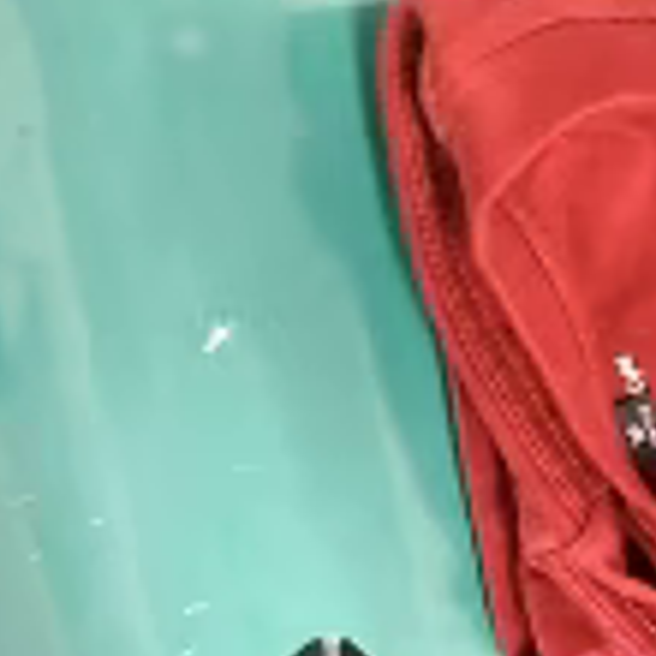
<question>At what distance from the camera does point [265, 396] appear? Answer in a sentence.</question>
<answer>Point [265, 396] lies at roughly 32.4 cm from the camera.</answer>
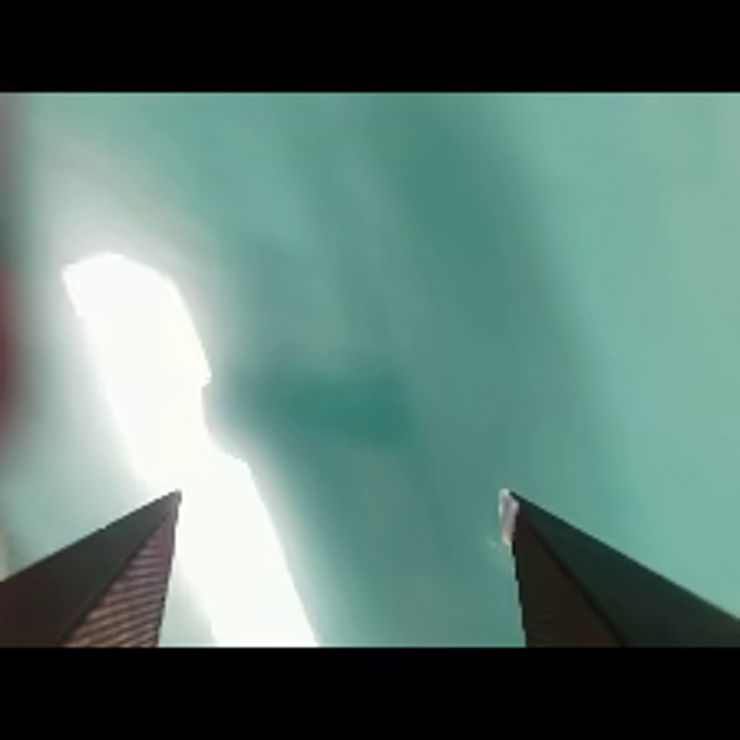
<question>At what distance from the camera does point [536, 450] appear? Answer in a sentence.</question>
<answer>Point [536, 450] lies at roughly 30.0 cm from the camera.</answer>
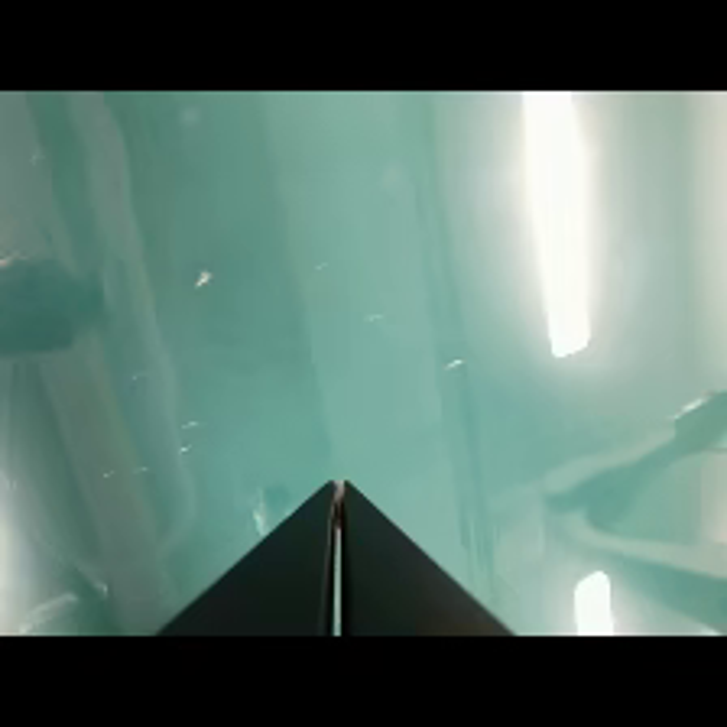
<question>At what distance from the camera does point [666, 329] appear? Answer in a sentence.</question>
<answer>Point [666, 329] lies at roughly 43.1 cm from the camera.</answer>
